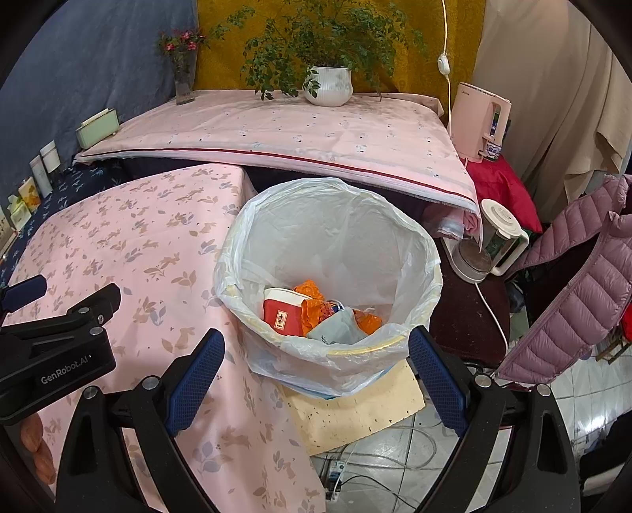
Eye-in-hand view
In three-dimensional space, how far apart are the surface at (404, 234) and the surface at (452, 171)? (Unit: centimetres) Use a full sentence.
Measured in 3D, the distance from the surface at (404, 234) to the surface at (452, 171) is 19.3 cm.
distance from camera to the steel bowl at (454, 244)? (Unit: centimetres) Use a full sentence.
No steel bowl in view, so I can't say.
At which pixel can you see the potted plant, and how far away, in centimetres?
(328, 85), 58.5 cm
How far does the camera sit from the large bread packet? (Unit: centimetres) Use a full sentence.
No large bread packet in view, so I can't say.
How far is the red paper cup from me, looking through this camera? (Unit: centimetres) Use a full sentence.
In this image, the depth of the red paper cup is roughly 35.3 cm.
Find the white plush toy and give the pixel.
I can't see the white plush toy here.
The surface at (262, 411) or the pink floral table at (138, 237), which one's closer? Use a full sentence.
Between the pink floral table at (138, 237) and the surface at (262, 411), the one closer to the camera is the surface at (262, 411).
